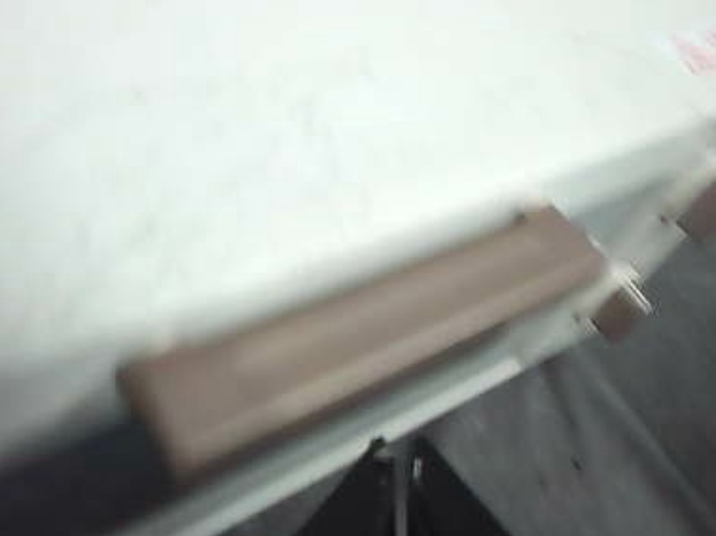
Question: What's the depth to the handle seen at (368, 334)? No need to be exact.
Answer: 20 centimeters.

